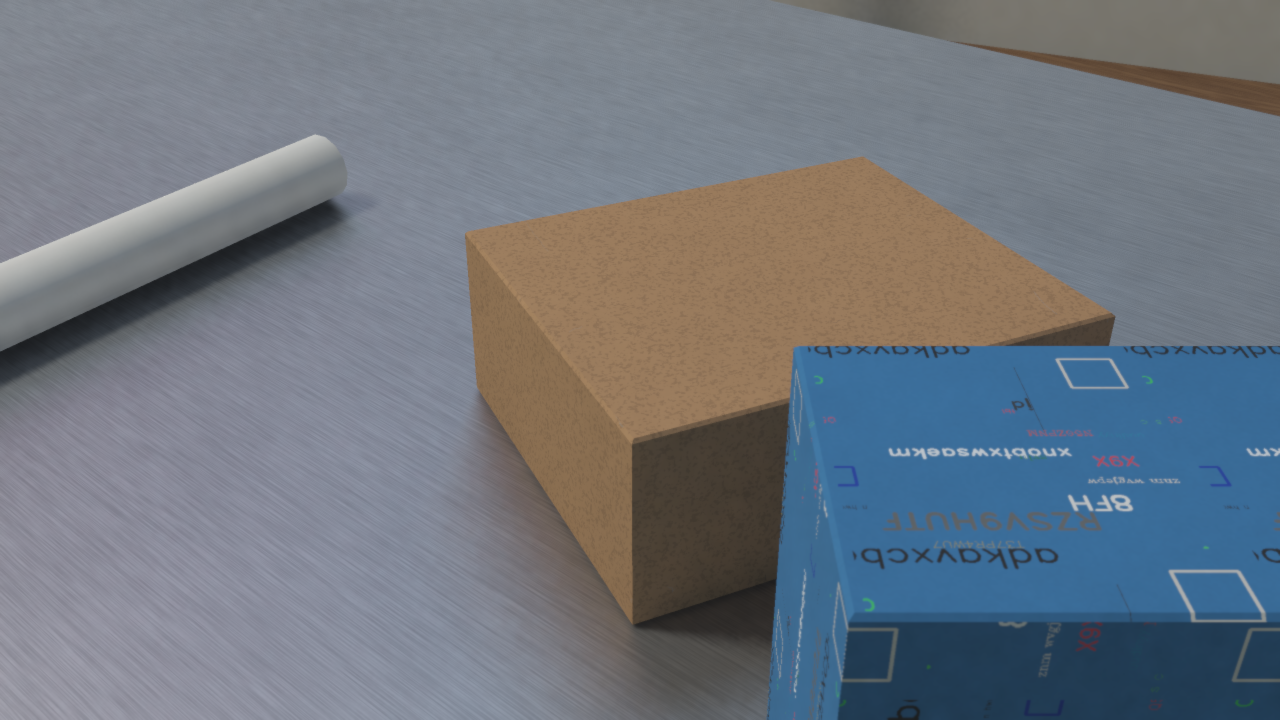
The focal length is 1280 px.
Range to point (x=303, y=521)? Point (x=303, y=521) sits 33 centimeters from the camera.
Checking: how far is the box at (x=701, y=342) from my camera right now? From the look of it, the box at (x=701, y=342) is 30 centimeters from the camera.
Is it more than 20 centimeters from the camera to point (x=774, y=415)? Yes.
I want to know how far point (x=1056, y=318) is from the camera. The camera sees point (x=1056, y=318) at a depth of 31 centimeters.
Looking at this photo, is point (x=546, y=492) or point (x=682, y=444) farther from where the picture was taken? Between point (x=546, y=492) and point (x=682, y=444), the greater distance from the camera belongs to point (x=546, y=492).
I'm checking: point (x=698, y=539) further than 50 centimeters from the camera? No.
